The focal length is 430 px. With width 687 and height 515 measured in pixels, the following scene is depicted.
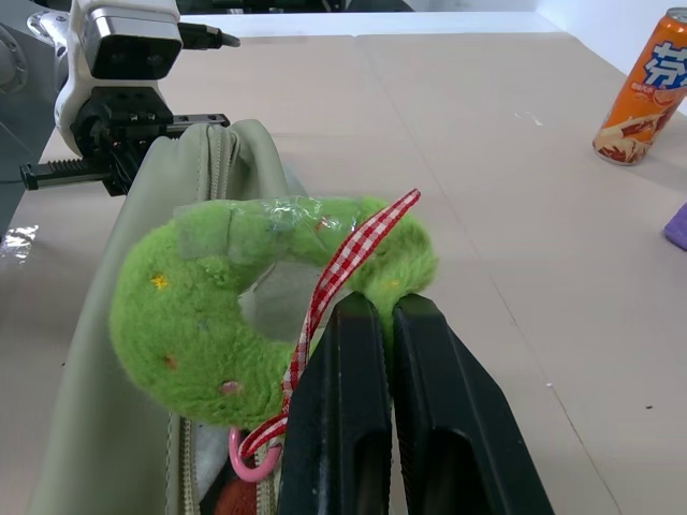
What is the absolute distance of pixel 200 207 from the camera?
103mm

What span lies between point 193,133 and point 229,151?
1.6cm

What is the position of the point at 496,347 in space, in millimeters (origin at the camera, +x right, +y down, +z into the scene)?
(111, 62, 294)

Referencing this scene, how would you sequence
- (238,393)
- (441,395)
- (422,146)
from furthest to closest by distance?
(422,146)
(238,393)
(441,395)

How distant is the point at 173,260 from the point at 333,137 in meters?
0.388

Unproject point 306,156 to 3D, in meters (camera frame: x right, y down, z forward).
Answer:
(-0.032, -0.105, 0.436)

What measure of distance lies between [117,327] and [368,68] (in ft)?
1.871

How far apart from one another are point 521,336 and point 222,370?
26.1 centimetres

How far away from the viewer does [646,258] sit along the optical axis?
1.178ft

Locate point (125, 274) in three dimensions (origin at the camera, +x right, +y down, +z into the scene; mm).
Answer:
(-50, 4, 98)

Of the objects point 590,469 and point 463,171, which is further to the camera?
point 463,171

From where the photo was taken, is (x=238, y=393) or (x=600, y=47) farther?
(x=600, y=47)

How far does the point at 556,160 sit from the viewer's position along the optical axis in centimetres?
45.3

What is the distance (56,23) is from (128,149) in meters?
0.112

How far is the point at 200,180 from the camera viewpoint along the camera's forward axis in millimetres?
160

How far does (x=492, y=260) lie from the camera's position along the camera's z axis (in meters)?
0.349

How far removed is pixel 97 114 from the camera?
225 mm

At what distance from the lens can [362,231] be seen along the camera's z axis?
92 millimetres

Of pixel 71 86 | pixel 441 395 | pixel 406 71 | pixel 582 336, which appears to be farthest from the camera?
pixel 406 71

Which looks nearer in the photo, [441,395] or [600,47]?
[441,395]

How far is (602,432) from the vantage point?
10.06 inches

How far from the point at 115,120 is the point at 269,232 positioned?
6.74 inches

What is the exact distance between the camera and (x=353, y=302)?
0.087 meters
